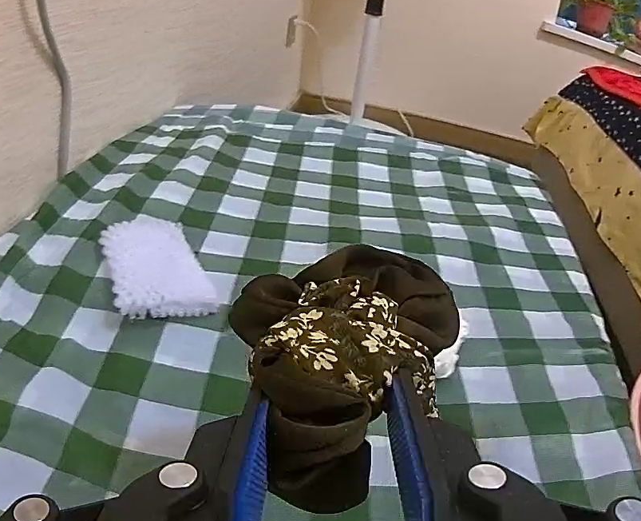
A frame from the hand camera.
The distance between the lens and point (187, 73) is 0.643 metres.
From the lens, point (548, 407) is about 0.264 metres away.
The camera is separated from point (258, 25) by 0.937 metres.
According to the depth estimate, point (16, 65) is 0.299 metres from the camera.
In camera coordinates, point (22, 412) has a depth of 0.211 metres.
